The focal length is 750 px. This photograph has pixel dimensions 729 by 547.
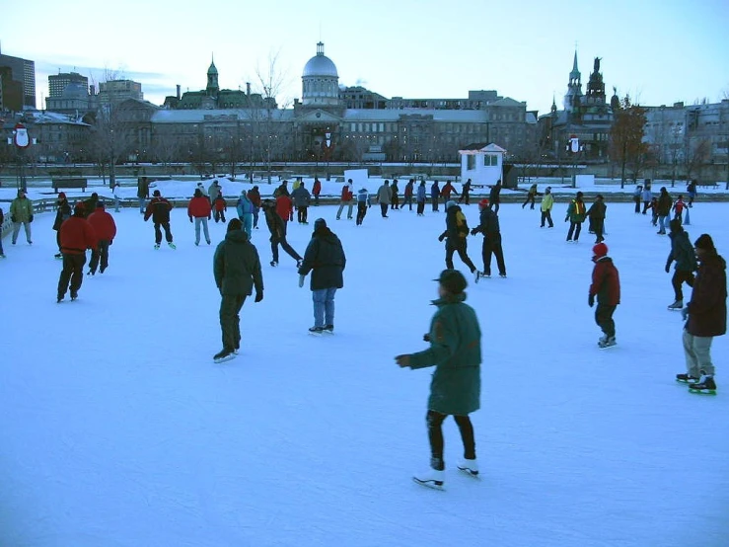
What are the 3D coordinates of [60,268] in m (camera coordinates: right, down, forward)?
(-5.41, -0.10, 13.28)

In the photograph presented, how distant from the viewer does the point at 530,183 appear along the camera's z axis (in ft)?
161

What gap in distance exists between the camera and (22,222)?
16.6 m

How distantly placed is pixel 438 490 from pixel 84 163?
7340 centimetres

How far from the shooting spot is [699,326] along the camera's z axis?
19.9 ft

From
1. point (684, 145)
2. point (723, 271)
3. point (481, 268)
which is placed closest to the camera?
point (723, 271)

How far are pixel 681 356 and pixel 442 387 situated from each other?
4326 mm

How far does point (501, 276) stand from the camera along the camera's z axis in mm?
12570

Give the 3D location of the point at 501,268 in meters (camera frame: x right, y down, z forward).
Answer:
(2.30, -0.09, 12.50)

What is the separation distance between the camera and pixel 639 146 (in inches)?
1833

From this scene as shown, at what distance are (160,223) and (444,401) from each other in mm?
12661

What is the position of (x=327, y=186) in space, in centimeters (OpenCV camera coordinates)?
(-190, -442, 3775)

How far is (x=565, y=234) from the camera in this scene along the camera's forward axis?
65.0ft

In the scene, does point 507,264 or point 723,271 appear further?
point 507,264

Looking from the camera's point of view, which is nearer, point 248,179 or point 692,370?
point 692,370

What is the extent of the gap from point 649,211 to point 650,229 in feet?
25.8

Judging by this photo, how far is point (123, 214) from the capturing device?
25.9 meters

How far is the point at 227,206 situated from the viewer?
28766 millimetres

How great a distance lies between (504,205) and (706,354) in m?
26.0

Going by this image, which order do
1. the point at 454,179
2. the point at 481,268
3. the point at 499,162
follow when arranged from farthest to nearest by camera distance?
the point at 454,179
the point at 499,162
the point at 481,268

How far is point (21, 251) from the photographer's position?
15742mm

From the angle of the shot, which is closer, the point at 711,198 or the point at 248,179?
the point at 711,198

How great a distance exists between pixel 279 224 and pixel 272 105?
4139 centimetres
